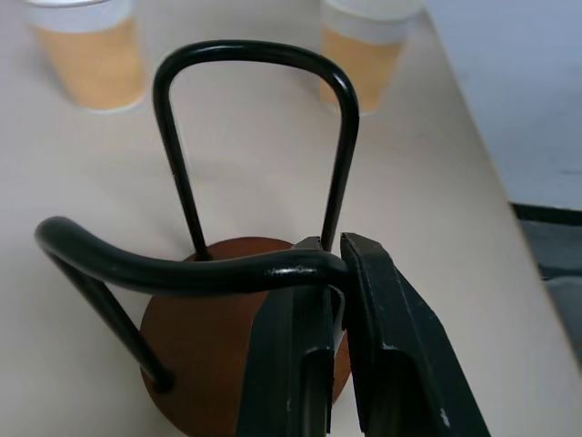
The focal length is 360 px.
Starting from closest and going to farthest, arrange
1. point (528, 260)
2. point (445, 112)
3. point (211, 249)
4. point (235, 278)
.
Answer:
point (235, 278) < point (211, 249) < point (528, 260) < point (445, 112)

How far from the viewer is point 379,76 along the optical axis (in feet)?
0.848

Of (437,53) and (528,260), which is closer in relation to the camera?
(528,260)

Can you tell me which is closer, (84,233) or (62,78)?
(84,233)

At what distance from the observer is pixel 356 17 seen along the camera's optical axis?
0.735ft

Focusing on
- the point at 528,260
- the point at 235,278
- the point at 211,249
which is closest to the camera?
the point at 235,278

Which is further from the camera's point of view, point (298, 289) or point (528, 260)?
point (528, 260)

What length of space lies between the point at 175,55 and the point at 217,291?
0.242ft

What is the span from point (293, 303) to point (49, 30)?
0.827 feet

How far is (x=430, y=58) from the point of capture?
356 mm

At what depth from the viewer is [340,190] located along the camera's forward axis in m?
0.130

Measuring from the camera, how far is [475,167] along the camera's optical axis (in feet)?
0.890

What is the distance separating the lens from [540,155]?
894 millimetres

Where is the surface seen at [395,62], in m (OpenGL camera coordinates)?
(0.075, 0.113, -0.256)

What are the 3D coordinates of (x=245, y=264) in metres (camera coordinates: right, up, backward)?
(-0.008, -0.008, -0.063)

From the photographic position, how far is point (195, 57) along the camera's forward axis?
100 mm

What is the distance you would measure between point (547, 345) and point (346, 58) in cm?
21.4

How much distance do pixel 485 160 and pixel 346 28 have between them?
0.482 ft

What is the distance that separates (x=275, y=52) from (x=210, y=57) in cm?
1.8

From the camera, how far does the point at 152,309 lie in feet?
0.503

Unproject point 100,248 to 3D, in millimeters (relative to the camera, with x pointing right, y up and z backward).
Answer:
(-34, -5, -63)

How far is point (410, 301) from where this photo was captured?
6.8cm

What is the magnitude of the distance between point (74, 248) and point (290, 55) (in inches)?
2.92
